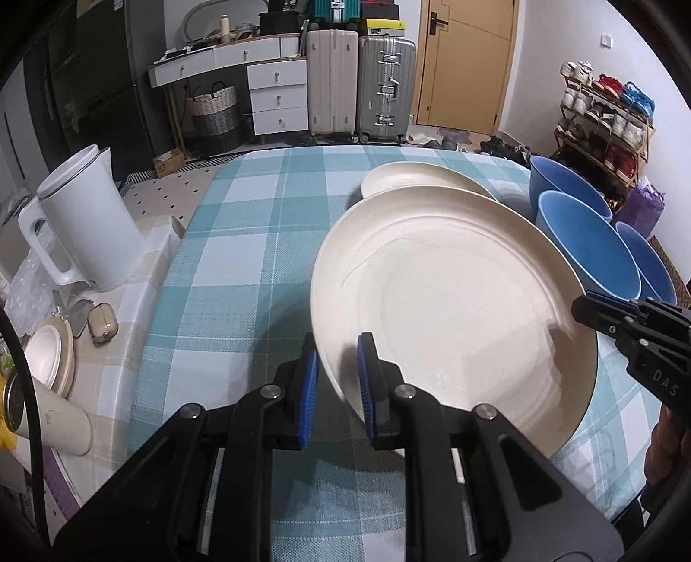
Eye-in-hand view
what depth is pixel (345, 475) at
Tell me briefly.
The camera sees pixel (345, 475) at a depth of 138 mm.

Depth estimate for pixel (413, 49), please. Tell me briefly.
Along the camera's viewing axis, pixel (413, 49) is 1118 mm out.

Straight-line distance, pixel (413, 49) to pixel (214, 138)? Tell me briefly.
The vector from pixel (413, 49) to pixel (214, 138) has a length of 1356 mm.

